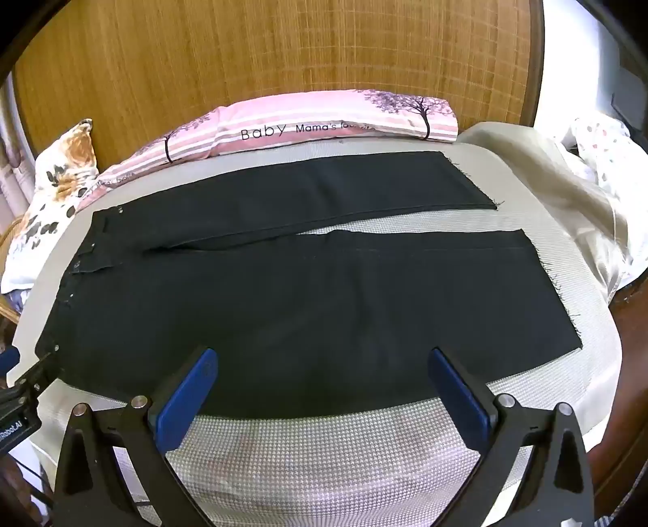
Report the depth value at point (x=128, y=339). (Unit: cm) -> 21.0 centimeters
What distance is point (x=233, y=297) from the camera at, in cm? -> 24.2 centimeters
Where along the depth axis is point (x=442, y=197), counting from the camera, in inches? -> 13.1 inches
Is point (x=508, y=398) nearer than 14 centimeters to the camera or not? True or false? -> true
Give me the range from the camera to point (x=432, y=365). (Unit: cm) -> 10.5 centimeters
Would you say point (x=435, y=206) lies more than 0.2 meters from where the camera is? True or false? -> true
